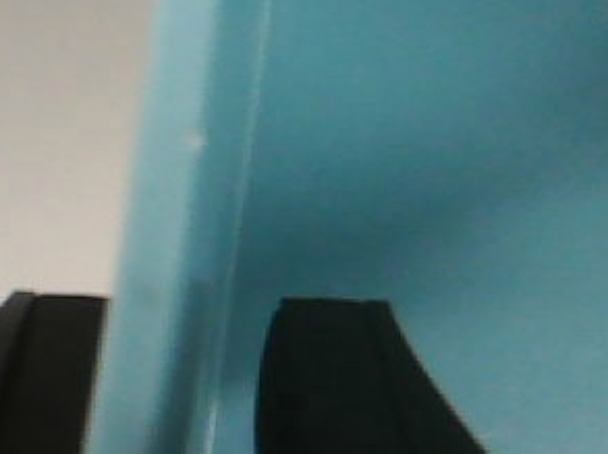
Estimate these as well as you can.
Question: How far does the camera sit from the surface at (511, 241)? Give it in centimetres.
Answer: 19.4 centimetres

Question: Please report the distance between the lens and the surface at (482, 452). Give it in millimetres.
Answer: 91 millimetres

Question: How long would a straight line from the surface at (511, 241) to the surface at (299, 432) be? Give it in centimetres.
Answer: 11.3 centimetres

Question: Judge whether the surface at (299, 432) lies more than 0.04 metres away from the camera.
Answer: yes

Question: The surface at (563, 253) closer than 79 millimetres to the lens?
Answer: no

